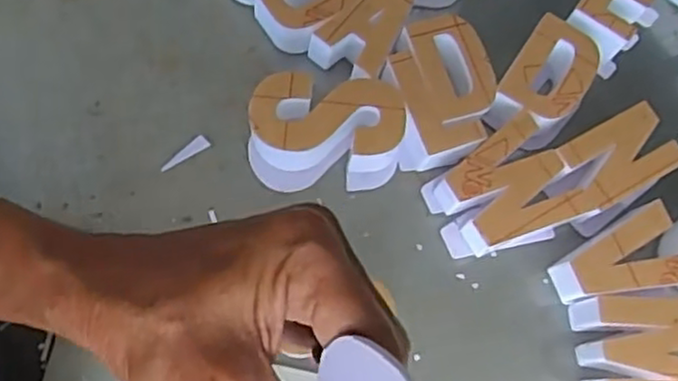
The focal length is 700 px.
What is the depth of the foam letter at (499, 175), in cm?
51.0
